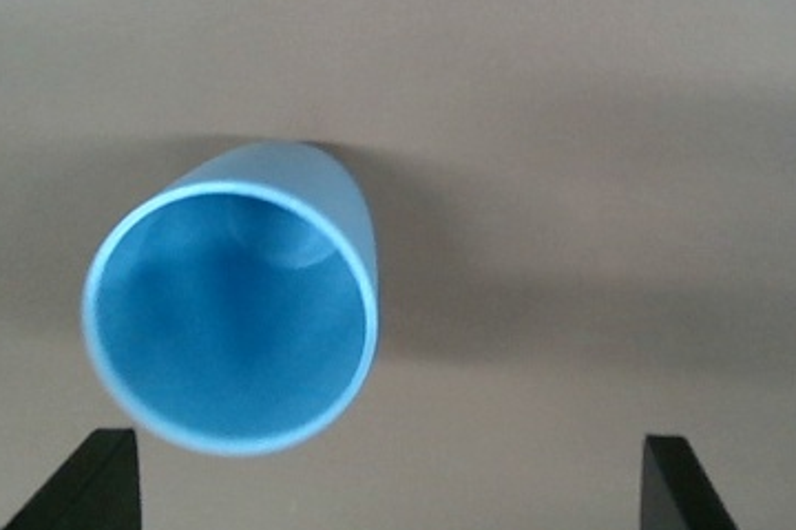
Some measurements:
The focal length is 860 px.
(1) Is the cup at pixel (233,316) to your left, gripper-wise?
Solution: Yes
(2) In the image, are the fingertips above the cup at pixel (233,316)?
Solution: No
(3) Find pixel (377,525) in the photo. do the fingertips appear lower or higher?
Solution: Higher
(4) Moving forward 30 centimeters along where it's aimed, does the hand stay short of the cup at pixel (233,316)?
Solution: No
